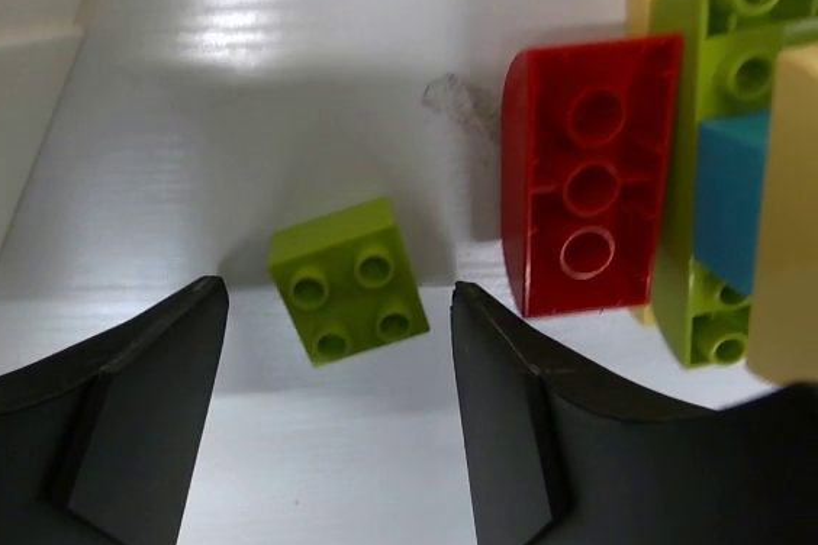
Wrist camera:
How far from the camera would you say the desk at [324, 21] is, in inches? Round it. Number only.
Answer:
5
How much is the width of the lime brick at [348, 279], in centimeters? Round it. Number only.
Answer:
3
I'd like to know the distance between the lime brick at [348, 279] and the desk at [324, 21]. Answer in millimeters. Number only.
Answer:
60
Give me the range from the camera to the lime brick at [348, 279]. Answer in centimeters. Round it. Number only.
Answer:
14
